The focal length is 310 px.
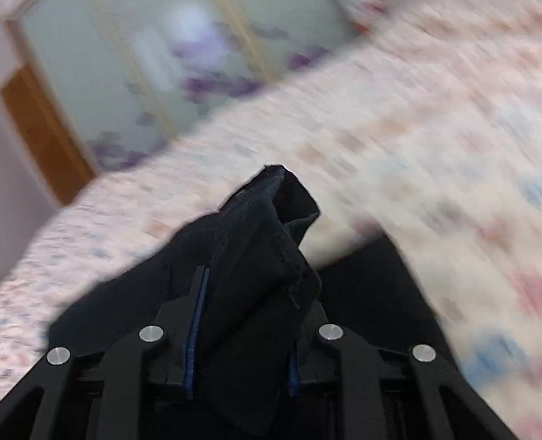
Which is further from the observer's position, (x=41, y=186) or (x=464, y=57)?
(x=41, y=186)

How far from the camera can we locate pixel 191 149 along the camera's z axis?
3.614ft

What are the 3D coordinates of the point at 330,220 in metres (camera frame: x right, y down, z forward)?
(0.063, 0.000, 0.325)

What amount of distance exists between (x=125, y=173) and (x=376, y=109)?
3.479 ft

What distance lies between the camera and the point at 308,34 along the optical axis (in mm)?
1898

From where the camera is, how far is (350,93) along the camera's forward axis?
27.54 inches

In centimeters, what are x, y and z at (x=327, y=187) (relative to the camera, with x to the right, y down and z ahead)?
(7.1, -4.0, 38.4)

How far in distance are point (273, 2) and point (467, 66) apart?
72.61 inches

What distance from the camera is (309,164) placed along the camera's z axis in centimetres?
45.3

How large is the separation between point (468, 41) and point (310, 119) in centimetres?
46.7

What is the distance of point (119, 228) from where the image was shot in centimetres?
63.4

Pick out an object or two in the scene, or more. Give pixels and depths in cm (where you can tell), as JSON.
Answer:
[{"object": "patterned bedspread", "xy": [492, 171], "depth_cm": 24.0}, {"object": "black pants", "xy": [267, 251]}]

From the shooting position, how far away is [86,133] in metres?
2.113

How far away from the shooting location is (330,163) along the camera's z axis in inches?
16.94

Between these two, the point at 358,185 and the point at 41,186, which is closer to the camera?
the point at 358,185

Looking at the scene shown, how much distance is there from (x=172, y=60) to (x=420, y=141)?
206.5 cm

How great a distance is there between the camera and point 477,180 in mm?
244

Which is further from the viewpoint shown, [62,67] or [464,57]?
[62,67]
